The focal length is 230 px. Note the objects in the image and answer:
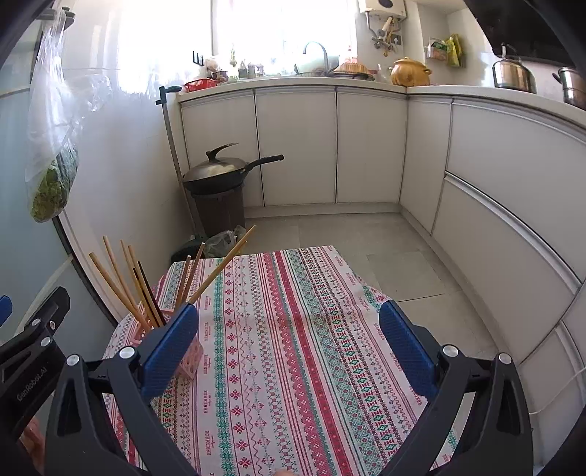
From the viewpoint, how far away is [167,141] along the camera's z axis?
862 millimetres

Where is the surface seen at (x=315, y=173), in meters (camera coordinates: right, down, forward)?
(0.142, -0.366, 1.158)

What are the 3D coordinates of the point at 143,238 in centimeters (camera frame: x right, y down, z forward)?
(-54.7, -1.4, 71.9)

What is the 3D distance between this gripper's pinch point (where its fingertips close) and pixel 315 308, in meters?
0.299

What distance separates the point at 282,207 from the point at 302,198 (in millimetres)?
127

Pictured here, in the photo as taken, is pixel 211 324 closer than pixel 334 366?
No

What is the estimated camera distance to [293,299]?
0.438 meters

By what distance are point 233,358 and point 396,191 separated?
1.244 metres

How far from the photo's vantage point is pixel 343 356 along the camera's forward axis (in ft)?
1.084

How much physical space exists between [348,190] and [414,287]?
2.171 feet

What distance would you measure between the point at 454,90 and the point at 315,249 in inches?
31.54

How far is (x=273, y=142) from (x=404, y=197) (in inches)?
31.53

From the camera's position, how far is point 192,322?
10.2cm

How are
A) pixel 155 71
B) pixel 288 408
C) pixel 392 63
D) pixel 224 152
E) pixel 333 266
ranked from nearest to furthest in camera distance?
1. pixel 288 408
2. pixel 333 266
3. pixel 155 71
4. pixel 224 152
5. pixel 392 63

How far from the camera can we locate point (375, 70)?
1.165 metres

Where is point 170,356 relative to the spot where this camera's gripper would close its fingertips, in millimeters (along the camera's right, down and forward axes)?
(-51, 11, -53)

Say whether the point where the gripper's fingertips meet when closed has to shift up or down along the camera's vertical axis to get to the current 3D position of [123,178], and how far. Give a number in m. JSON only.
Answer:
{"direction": "up", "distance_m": 0.251}

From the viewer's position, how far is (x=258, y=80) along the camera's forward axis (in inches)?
34.44

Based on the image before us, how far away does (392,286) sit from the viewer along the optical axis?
0.807m

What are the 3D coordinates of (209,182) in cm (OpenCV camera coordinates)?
(-32.2, -24.2, 84.9)

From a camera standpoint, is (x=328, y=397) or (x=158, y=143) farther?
(x=158, y=143)

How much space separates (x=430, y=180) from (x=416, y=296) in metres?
0.542

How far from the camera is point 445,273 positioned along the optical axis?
32.39 inches

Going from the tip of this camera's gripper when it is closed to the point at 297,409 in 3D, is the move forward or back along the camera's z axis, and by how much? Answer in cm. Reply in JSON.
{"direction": "forward", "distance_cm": 12.9}

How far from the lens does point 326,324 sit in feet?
1.272

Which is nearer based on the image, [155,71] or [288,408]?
[288,408]

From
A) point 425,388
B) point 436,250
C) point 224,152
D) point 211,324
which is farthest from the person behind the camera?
point 224,152
